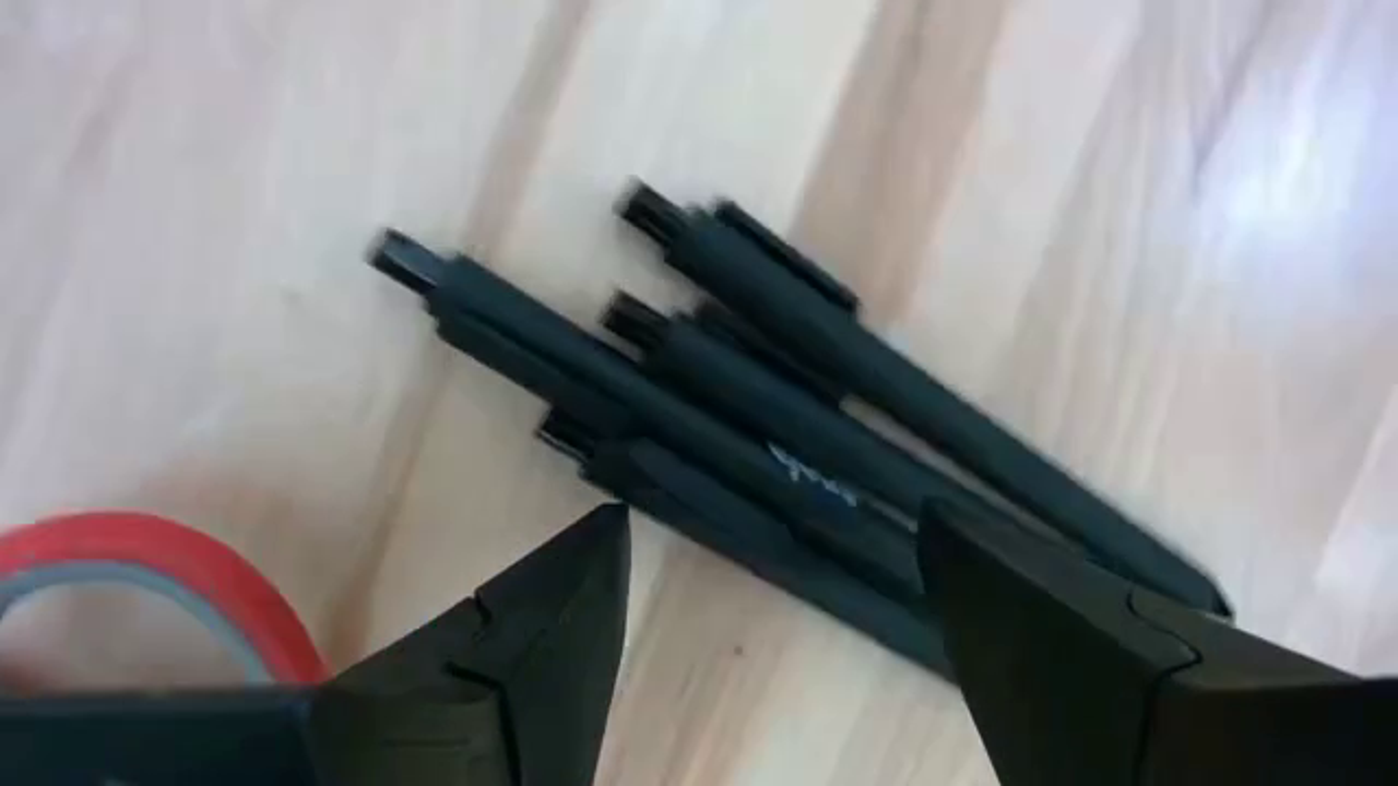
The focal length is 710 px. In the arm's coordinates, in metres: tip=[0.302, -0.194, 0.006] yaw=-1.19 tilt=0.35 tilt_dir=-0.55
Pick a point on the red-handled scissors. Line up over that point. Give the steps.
Red-handled scissors: pixel (132, 573)
Where the gripper would land: (768, 522)
Gap right in the picture ≈ -0.088 m
Gap up in the picture ≈ -0.001 m
Picture right, in the arm's axes = (cos(yaw), sin(yaw)) = (cos(-1.19), sin(-1.19)) = (0.372, -0.928)
Picture up, in the arm's axes = (-sin(yaw), cos(yaw)) = (0.928, 0.372)
Move = gap right · picture right + gap up · picture up = -0.088 · (0.372, -0.928) + (-0.001) · (0.928, 0.372) = (-0.034, 0.081) m
Goal = tip + move = (0.302, -0.194) + (-0.034, 0.081) = (0.268, -0.113) m
Length of the move = √((-0.034)² + 0.081²) = 0.088 m
Lined up to begin with (within 0.02 m)? 0.088 ≥ 0.02, so no
